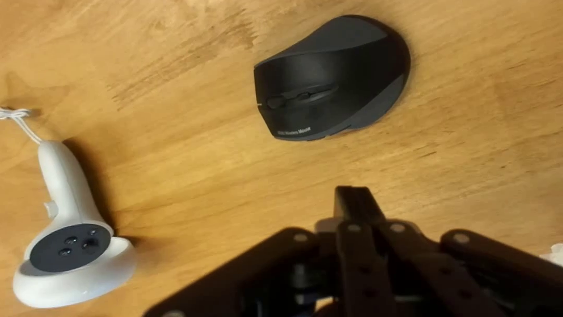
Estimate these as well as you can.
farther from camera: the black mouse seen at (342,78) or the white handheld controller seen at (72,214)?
The white handheld controller.
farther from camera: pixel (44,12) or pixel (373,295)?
Pixel (44,12).
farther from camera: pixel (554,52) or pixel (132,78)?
Pixel (132,78).
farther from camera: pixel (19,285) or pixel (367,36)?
Pixel (19,285).
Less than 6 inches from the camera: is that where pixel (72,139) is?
No.
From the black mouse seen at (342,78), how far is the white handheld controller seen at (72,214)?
10.0 inches.
